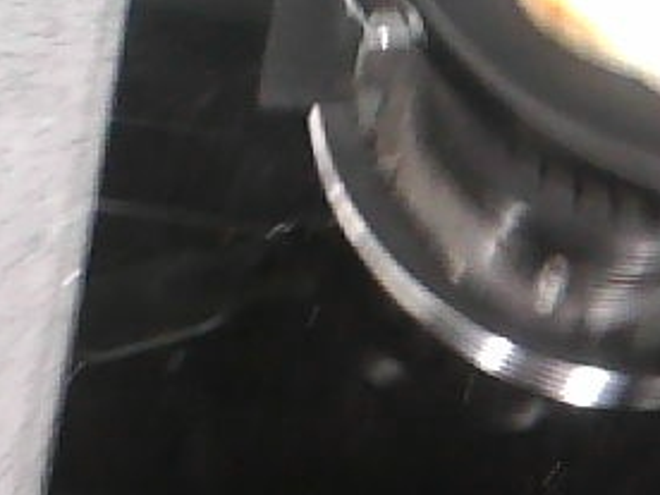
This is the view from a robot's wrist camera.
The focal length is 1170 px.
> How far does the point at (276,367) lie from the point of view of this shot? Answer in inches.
12.4
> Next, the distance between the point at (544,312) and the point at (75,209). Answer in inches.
5.3
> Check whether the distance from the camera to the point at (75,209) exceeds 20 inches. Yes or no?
no
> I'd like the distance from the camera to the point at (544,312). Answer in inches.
13.0
